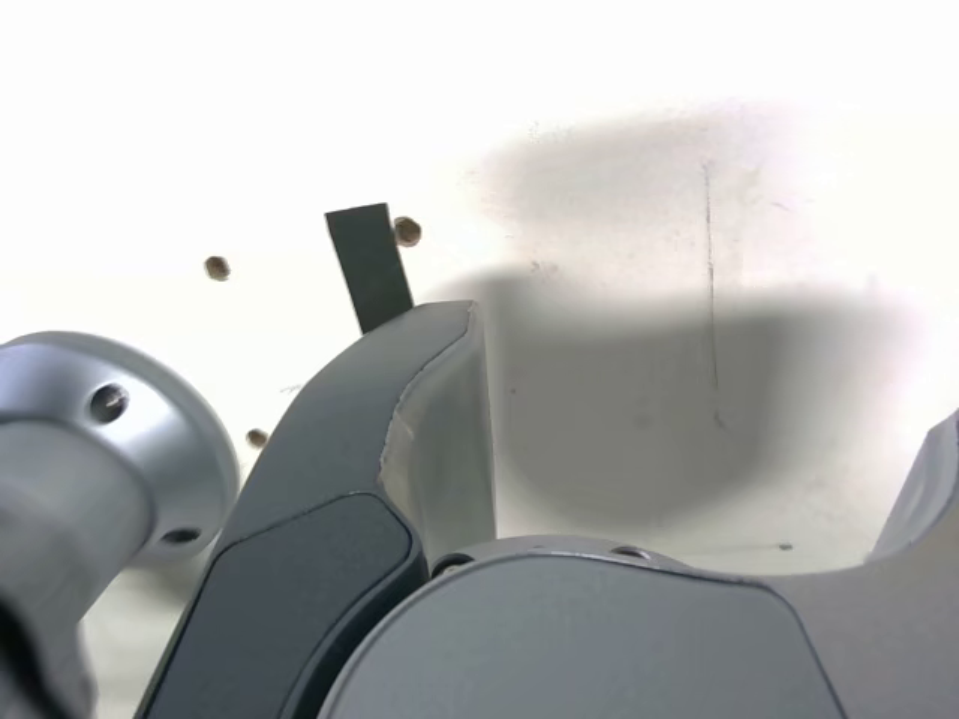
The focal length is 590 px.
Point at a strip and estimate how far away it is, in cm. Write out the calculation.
Pixel: (370, 268)
Edges: (343, 274), (401, 258)
Apparent span = √((401 - 343)² + (274 - 258)²) = 60 px
True span ≈ 2.0 cm
Distance = focal length · true span / apparent span = 590 · 2.0 / 60 = 19.7 cm
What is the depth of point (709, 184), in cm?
16.4
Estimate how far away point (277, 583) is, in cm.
6.7
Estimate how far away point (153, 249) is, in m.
0.189
